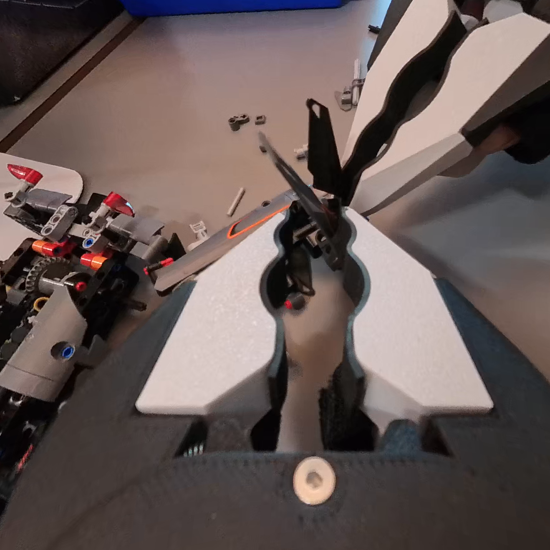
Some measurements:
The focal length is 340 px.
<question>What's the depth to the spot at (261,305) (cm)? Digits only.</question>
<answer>8.7</answer>
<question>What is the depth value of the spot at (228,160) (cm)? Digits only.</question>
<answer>25.9</answer>
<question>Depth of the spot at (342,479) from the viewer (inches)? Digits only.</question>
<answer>2.0</answer>
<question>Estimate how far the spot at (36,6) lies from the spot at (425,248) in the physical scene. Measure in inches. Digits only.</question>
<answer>18.0</answer>
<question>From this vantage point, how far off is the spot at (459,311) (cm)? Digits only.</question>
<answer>7.9</answer>
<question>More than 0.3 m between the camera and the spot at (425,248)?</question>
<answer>No</answer>
